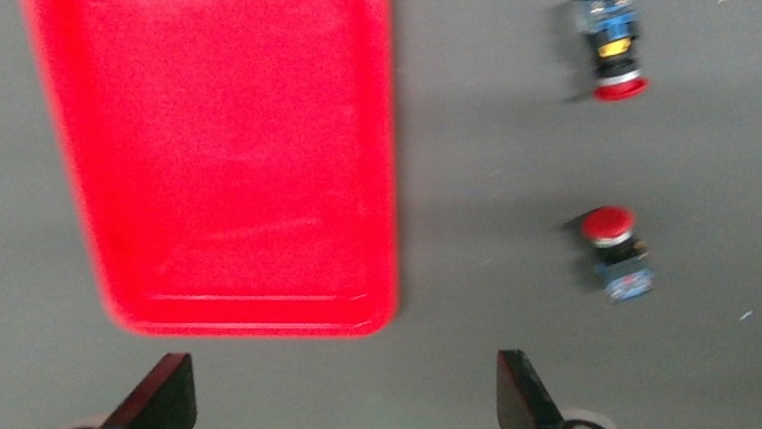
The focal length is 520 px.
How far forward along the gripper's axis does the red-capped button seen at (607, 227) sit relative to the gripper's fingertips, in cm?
26.9 cm
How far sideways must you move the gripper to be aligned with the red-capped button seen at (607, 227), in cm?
right by 19.9 cm
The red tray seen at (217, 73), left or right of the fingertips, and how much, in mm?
left by 120 mm
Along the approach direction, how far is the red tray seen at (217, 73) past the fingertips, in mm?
262 mm
